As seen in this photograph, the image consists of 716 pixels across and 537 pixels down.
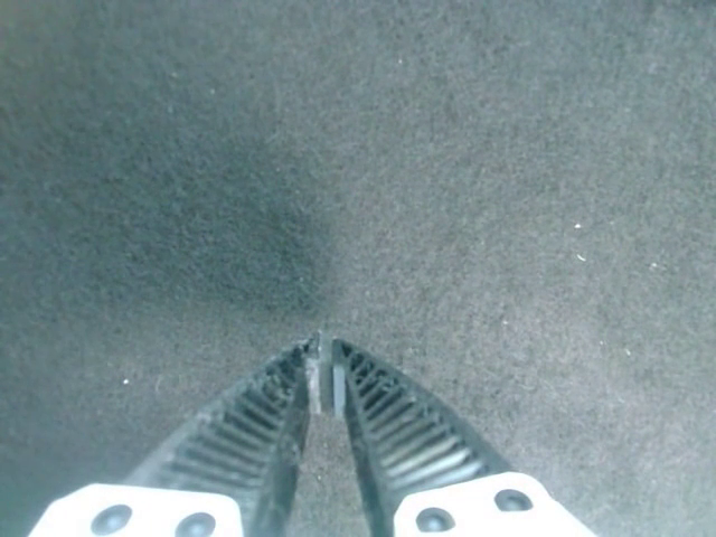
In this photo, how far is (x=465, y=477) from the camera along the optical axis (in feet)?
0.273

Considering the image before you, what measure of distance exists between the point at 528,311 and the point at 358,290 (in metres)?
0.051

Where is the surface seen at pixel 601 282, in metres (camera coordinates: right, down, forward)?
(0.067, 0.004, 0.149)

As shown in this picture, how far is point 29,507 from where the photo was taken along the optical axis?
15.4 centimetres

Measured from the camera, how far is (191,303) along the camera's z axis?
0.145m

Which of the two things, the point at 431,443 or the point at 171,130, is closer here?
the point at 431,443

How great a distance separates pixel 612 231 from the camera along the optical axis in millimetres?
147

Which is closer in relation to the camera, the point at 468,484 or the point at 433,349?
the point at 468,484

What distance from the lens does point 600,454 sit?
0.158 metres

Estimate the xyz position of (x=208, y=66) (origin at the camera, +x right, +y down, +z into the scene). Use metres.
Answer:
(-0.044, -0.054, 0.135)

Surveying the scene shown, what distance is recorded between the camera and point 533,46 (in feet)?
0.450

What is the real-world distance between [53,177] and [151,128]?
0.099ft

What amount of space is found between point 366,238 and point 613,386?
0.289ft

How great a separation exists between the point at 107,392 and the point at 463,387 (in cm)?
10.5

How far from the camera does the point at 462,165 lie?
0.142 meters

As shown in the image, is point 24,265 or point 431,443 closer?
point 431,443

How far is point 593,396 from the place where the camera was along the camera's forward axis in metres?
0.155

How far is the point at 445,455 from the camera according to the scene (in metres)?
0.088

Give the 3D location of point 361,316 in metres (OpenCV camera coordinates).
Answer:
(-0.004, 0.014, 0.148)

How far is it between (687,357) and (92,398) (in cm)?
17.9

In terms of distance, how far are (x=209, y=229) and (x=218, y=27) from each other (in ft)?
0.176
